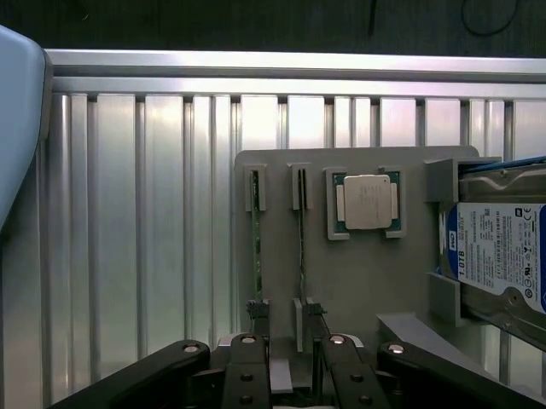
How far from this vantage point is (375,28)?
1144 mm

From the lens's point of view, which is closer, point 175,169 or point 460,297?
point 460,297

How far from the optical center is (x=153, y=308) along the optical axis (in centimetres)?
28.3

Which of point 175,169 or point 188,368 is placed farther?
point 175,169

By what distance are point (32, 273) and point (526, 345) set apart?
0.434 metres

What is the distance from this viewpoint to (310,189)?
25.6 centimetres

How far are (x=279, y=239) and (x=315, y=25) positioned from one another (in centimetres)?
108.0

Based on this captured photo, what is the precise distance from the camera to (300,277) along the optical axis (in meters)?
0.277

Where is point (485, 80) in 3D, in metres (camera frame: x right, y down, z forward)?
(0.189, -0.114, 0.296)

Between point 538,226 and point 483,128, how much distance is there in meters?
0.145

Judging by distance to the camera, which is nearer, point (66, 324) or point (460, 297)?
point (460, 297)

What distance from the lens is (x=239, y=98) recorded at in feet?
0.936

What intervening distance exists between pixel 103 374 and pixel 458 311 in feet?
0.954

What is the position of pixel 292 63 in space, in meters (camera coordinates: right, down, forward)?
(0.017, -0.123, 0.284)

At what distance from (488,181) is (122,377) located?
23.1 centimetres

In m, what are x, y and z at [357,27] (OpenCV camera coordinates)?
(0.290, -0.619, 1.140)

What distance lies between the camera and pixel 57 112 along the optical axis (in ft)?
0.904

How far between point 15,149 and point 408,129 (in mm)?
307

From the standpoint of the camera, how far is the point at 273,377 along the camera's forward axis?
256 mm

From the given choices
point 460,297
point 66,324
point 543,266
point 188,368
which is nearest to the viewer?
point 188,368

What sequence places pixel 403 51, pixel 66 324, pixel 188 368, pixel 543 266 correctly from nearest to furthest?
pixel 188 368 < pixel 543 266 < pixel 66 324 < pixel 403 51

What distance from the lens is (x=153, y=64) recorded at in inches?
10.94

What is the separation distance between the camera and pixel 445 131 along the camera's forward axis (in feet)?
0.952
